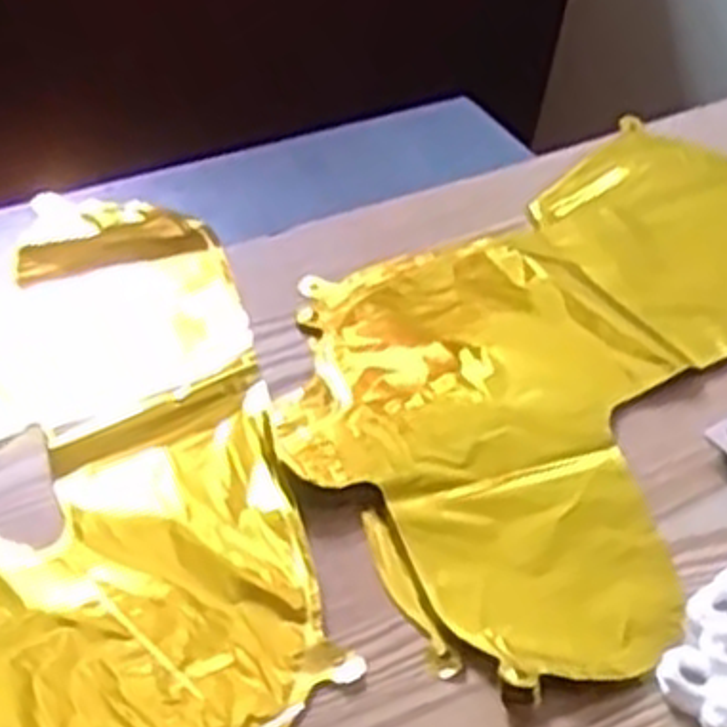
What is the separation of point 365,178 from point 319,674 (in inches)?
16.69

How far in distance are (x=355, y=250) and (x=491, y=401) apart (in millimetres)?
137

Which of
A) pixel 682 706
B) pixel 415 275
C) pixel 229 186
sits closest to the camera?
pixel 682 706

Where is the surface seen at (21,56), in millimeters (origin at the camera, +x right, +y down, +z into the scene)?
(-255, -228, 969)

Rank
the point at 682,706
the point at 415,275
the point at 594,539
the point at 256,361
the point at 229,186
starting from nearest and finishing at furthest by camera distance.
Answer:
the point at 682,706 → the point at 594,539 → the point at 256,361 → the point at 415,275 → the point at 229,186

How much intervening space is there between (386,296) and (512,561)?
18.3 centimetres

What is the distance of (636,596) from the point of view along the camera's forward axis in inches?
21.62

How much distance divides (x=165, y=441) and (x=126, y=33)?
50.7 centimetres

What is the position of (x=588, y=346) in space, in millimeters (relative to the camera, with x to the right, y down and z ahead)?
(115, -8, 669)

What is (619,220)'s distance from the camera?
76.1cm

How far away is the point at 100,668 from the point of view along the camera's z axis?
0.489 m

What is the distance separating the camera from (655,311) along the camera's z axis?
2.313 feet

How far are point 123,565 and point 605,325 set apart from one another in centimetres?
30.0

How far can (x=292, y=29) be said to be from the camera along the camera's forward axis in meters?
1.044

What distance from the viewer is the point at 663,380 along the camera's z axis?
654 millimetres

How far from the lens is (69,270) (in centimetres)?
68.7

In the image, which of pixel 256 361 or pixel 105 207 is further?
pixel 105 207

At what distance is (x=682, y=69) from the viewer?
1.159 m

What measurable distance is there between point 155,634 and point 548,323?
0.287 m

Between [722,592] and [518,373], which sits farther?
[518,373]

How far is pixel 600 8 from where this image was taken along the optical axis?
119.0 centimetres

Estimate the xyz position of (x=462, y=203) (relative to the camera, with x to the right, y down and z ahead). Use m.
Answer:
(0.057, -0.092, 0.755)

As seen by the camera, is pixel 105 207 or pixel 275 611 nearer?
pixel 275 611
